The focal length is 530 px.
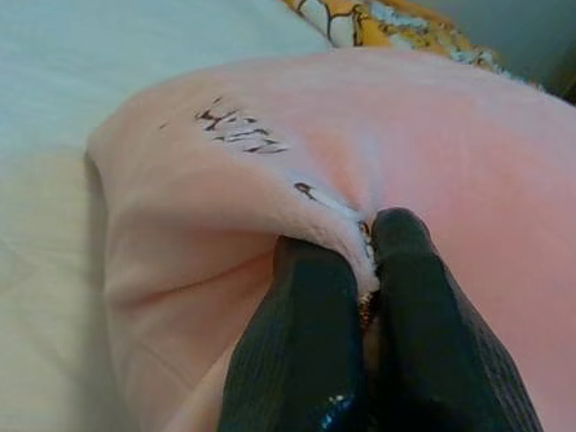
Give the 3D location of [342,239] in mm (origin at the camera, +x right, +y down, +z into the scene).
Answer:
(8, 3, 77)

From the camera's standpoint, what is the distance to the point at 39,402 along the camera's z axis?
0.24m

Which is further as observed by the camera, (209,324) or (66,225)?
(66,225)

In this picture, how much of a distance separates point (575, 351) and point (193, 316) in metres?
0.08

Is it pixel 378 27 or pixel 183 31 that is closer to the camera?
pixel 183 31

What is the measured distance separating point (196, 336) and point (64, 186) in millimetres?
261

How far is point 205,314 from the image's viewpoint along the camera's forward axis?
11.7 centimetres

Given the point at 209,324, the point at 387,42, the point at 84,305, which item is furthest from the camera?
the point at 387,42

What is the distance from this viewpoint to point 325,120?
12.8cm

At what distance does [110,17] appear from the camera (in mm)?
571

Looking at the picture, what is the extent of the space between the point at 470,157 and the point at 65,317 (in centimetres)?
22.2

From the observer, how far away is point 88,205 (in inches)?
13.51

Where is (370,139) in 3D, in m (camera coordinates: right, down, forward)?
(0.020, -0.018, 0.125)

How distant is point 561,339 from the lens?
0.346ft

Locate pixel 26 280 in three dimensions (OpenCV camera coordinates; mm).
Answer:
(-136, 33, 283)

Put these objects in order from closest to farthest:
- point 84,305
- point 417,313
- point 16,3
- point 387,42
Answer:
point 417,313 < point 84,305 < point 16,3 < point 387,42

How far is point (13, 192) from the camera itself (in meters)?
0.33

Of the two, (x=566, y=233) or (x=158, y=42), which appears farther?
(x=158, y=42)

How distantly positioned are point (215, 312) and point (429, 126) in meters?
0.08

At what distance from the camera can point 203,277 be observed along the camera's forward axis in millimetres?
114

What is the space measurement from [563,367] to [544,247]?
3.1 centimetres

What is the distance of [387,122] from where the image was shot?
139mm
